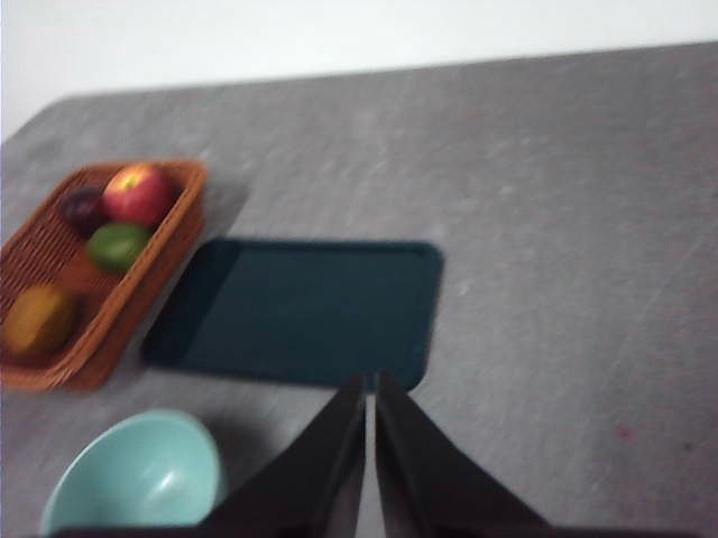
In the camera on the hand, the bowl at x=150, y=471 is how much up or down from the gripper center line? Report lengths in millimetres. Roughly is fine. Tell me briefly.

About 208 mm down.

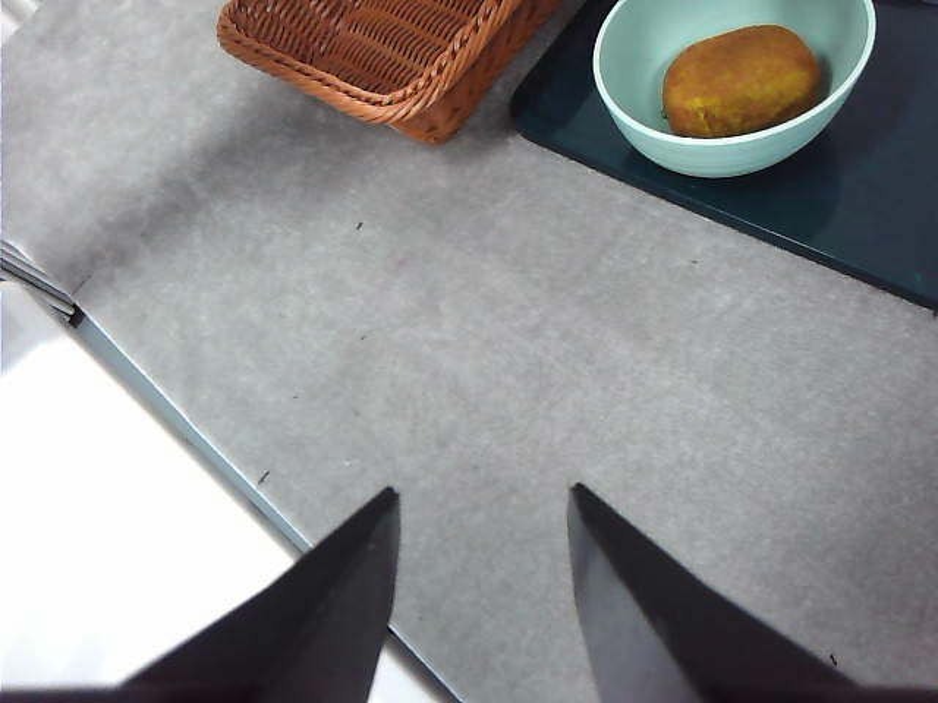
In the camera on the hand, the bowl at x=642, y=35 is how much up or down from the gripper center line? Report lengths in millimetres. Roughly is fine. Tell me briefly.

About 99 mm up.

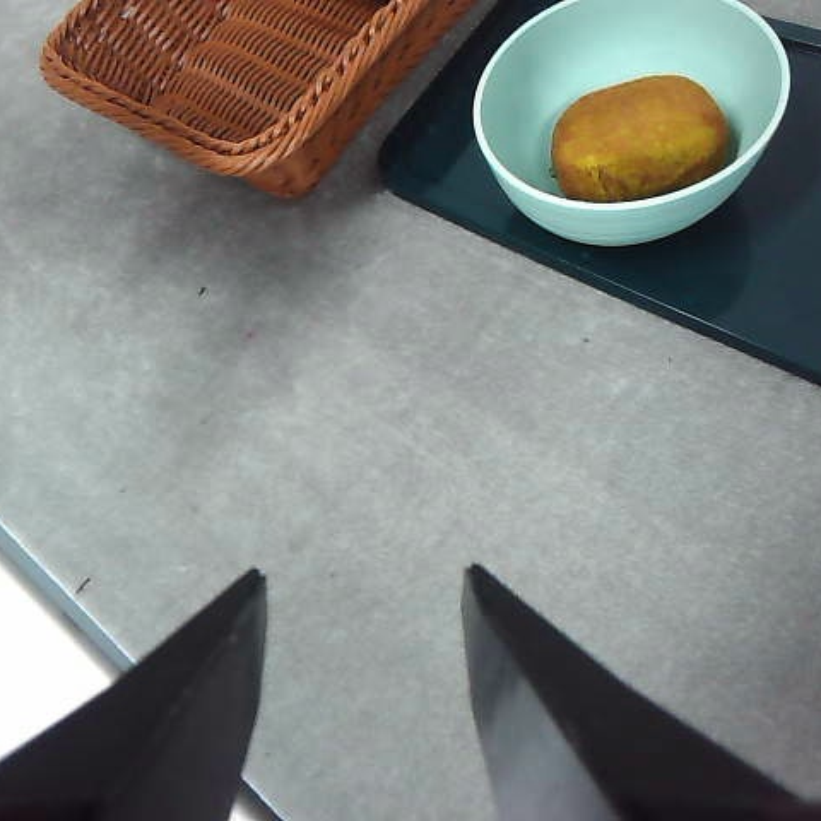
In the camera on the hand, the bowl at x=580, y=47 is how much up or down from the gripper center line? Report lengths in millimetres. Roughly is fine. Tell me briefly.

About 98 mm up.

